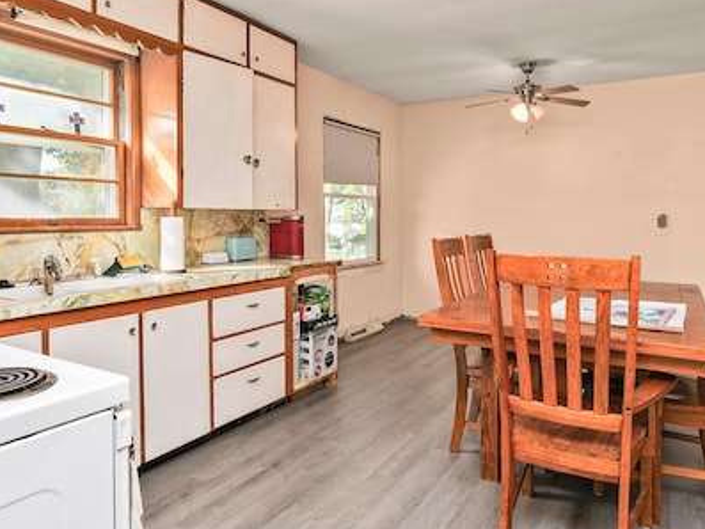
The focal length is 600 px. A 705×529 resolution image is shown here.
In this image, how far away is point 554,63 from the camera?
465 centimetres

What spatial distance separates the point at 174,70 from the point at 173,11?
30 cm

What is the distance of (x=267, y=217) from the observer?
4.42m

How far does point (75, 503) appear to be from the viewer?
1.04 m

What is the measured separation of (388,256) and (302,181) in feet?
5.34

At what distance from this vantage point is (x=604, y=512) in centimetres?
234

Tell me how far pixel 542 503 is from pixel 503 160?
407 centimetres

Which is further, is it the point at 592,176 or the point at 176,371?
the point at 592,176

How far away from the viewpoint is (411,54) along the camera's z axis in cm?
449

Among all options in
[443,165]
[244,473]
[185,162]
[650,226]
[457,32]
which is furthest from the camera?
[443,165]

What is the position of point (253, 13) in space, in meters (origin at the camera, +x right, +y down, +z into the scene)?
(-0.60, -1.51, 3.63)

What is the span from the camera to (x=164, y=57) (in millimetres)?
3230

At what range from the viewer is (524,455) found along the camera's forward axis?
1.98 metres

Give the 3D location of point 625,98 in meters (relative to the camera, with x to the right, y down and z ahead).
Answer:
(2.42, -1.46, 5.22)

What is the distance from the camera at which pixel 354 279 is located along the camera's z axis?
5.67 m

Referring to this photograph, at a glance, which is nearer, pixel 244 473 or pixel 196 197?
pixel 244 473

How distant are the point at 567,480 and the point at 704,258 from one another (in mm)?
3259

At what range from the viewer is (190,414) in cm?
294

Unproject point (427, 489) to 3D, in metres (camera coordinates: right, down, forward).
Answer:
(0.32, 0.97, 2.55)

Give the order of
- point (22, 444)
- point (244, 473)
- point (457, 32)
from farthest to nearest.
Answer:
point (457, 32) > point (244, 473) > point (22, 444)

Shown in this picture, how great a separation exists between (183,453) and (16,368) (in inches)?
72.0

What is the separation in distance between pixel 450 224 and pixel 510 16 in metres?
2.81

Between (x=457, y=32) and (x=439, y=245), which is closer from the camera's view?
(x=439, y=245)
